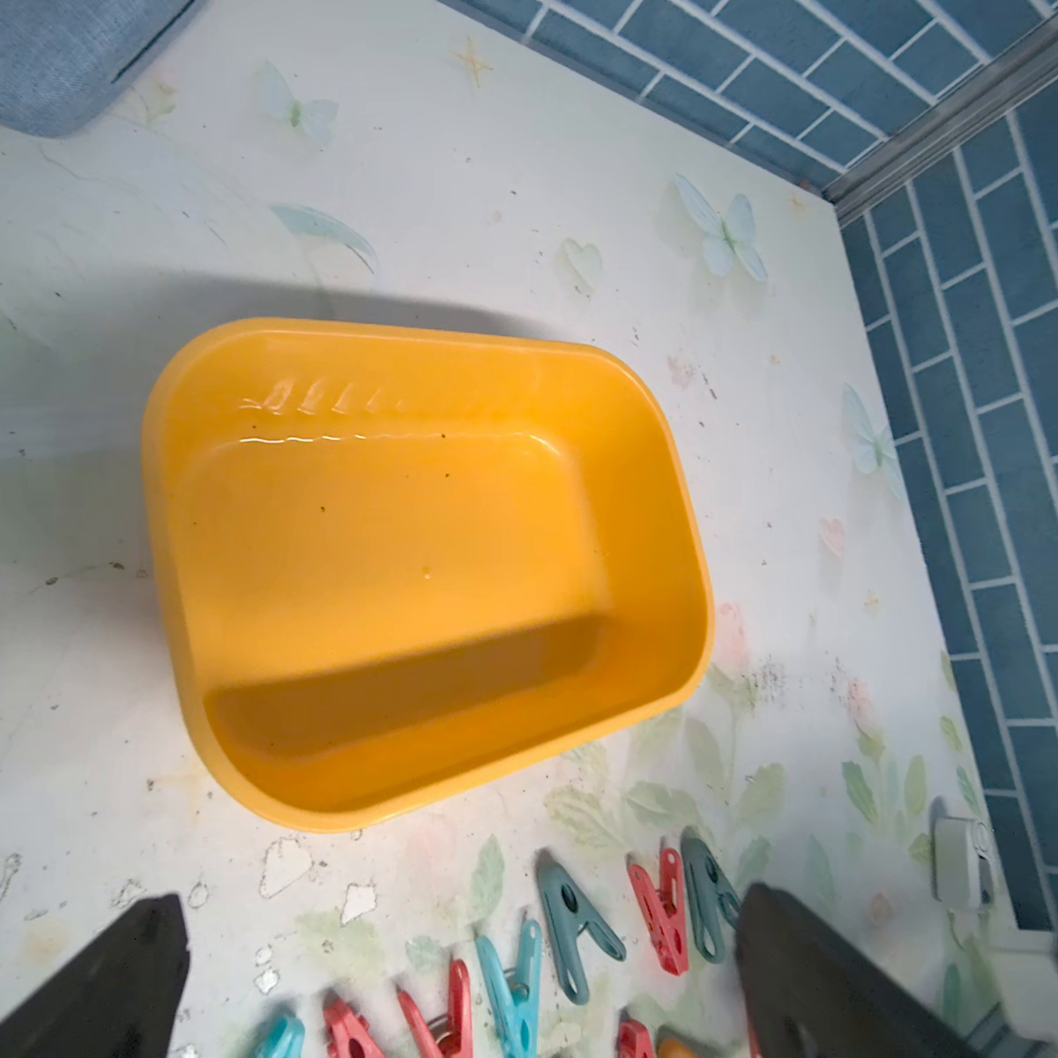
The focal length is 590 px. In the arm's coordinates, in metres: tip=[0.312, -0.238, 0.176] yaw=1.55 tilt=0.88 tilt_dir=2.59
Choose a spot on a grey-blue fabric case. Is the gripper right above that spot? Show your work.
Grey-blue fabric case: at (34, 60)
Where the gripper would land: (287, 822)
Error right in the image ≈ -0.100 m
Error up in the image ≈ 0.249 m
Image right, in the arm's axes = (cos(yaw), sin(yaw)) = (cos(1.55), sin(1.55)) = (0.021, 1.000)
Image up, in the arm's axes = (-sin(yaw), cos(yaw)) = (-1.000, 0.021)
Move = error right * image right + error up * image up = -0.100 * (0.021, 1.000) + 0.249 * (-1.000, 0.021) = (-0.251, -0.095) m
New position = tip + move = (0.312, -0.238) + (-0.251, -0.095) = (0.061, -0.333) m
Distance to move = sqrt((-0.251)^2 + (-0.095)^2) = 0.268 m
Lined up (within 0.02 m)? 0.268 >= 0.02, so no
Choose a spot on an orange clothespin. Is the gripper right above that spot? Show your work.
Orange clothespin: at (664, 905)
Where the gripper would land: (287, 822)
Error right in the image ≈ 0.225 m
Error up in the image ≈ -0.062 m
Image right, in the arm's axes = (cos(yaw), sin(yaw)) = (cos(1.55), sin(1.55)) = (0.021, 1.000)
Image up, in the arm's axes = (-sin(yaw), cos(yaw)) = (-1.000, 0.021)
Move = error right * image right + error up * image up = 0.225 * (0.021, 1.000) + (-0.062) * (-1.000, 0.021) = (0.067, 0.224) m
New position = tip + move = (0.312, -0.238) + (0.067, 0.224) = (0.379, -0.014) m
Distance to move = sqrt(0.067^2 + 0.224^2) = 0.234 m
Lined up (within 0.02 m)? 0.234 >= 0.02, so no
